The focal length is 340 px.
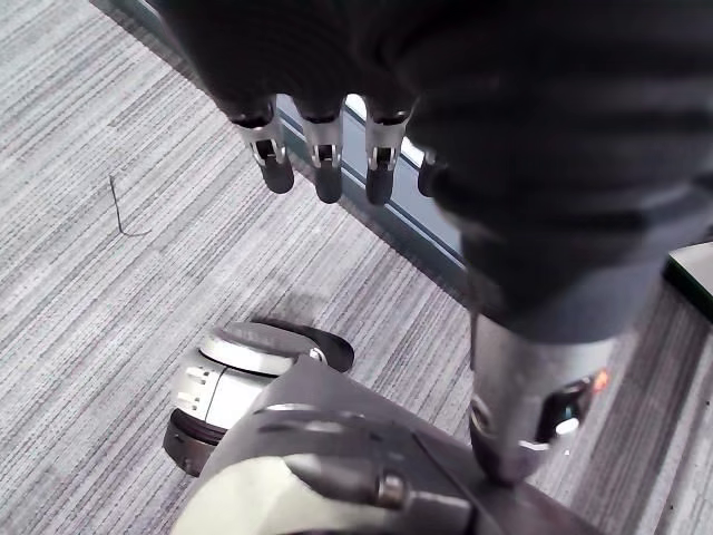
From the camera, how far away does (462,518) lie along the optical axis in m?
0.10

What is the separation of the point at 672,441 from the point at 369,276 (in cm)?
71.8

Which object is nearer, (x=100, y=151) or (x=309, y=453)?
(x=309, y=453)

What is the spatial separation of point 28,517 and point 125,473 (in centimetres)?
12.5

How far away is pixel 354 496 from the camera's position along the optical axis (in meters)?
0.10

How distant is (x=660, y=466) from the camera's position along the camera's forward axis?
2.204ft

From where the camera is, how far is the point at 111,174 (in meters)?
0.53

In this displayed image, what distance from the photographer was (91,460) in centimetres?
45.9

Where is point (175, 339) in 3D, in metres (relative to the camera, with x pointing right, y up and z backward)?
(-0.287, -0.093, -0.510)

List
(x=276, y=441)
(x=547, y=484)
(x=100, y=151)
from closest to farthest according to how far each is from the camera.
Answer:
(x=276, y=441) → (x=100, y=151) → (x=547, y=484)

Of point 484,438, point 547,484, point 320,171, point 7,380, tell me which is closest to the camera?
point 484,438

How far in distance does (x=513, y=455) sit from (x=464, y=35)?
0.10 meters

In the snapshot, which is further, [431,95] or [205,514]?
[205,514]

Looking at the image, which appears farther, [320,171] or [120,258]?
[120,258]

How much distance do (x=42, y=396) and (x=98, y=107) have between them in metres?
0.45

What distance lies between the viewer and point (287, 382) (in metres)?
0.19

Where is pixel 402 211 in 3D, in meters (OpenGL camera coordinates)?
(0.053, 0.096, -0.488)

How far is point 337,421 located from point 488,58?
0.12 meters

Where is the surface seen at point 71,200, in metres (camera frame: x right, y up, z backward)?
(-0.445, 0.117, -0.511)

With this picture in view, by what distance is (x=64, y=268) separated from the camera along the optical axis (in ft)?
1.61

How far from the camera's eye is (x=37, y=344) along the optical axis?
0.47 metres

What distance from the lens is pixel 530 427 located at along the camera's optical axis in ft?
0.29

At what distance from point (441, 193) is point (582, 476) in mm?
773
